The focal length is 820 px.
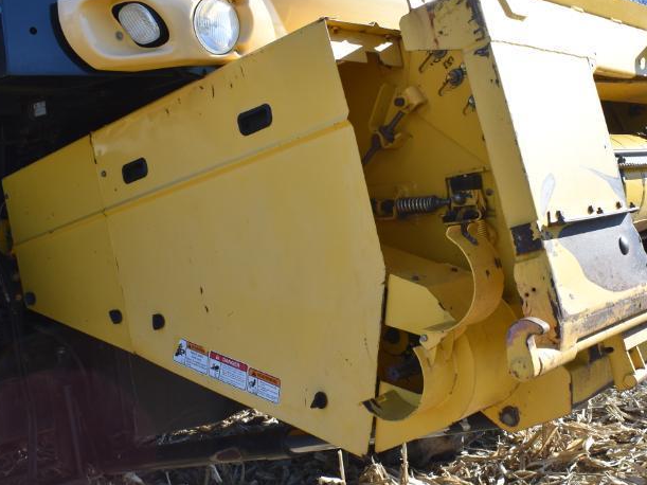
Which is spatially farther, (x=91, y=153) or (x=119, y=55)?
(x=91, y=153)

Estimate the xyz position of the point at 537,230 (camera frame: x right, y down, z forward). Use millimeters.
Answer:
(484, -28, 1827)

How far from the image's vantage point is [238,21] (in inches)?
84.8

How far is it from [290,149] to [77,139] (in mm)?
861

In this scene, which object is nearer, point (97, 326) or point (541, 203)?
point (541, 203)

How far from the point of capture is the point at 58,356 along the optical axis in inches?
111

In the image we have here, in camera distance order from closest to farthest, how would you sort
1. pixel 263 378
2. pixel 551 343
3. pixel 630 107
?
pixel 551 343
pixel 263 378
pixel 630 107

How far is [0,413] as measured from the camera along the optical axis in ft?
9.13

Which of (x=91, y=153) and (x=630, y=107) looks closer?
(x=91, y=153)

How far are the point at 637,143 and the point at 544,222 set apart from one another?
1.13 m

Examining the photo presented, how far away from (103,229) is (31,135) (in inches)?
19.2

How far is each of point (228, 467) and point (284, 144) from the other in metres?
1.55

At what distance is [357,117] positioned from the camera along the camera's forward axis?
2195 millimetres

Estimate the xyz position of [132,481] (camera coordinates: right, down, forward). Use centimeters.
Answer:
(-66, 83, 287)

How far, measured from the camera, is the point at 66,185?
8.21 feet

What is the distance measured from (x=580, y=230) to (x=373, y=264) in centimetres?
52

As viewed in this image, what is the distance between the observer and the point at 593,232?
199 cm

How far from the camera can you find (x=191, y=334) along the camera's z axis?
2271 millimetres

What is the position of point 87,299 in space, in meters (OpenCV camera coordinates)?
(-0.71, 0.17, 2.51)

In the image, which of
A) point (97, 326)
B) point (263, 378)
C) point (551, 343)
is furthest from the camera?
point (97, 326)

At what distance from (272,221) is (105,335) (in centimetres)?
76

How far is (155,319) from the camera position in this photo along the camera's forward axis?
235cm

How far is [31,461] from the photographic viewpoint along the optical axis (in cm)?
273
